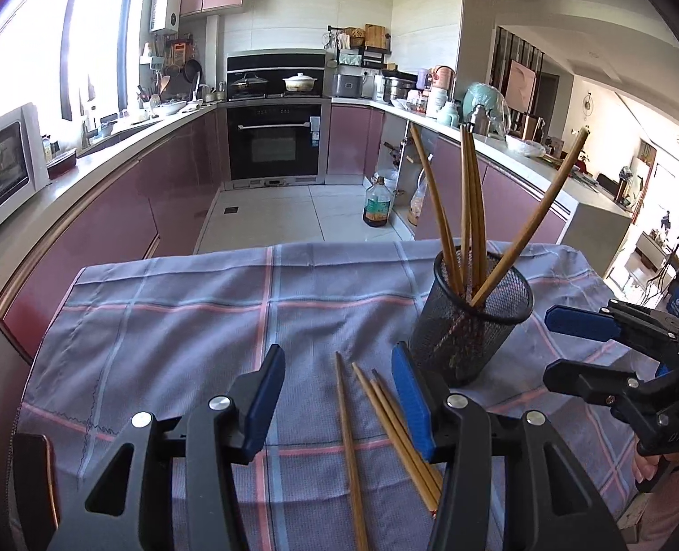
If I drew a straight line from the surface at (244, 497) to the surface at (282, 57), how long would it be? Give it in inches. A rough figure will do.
The vector from the surface at (244, 497) to the surface at (282, 57) has a length of 108 inches.
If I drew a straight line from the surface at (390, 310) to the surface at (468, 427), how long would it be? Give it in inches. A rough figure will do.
The vector from the surface at (390, 310) to the surface at (468, 427) has a length of 9 inches.
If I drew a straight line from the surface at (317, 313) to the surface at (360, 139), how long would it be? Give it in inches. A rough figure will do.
The vector from the surface at (317, 313) to the surface at (360, 139) has a length of 88 inches.
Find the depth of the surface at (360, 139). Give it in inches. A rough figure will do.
The distance from the camera to the surface at (360, 139) comes out to 85 inches.
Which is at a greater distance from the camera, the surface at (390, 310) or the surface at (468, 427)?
Of the surface at (390, 310) and the surface at (468, 427), the one with the larger depth is the surface at (390, 310).
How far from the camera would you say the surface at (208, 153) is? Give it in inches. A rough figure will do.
The distance between the lens and the surface at (208, 153) is 67 inches.
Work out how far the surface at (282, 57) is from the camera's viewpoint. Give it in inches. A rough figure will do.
Looking through the camera, the surface at (282, 57) is about 73 inches away.
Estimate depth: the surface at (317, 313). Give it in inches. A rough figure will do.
The surface at (317, 313) lies at roughly 11 inches from the camera.
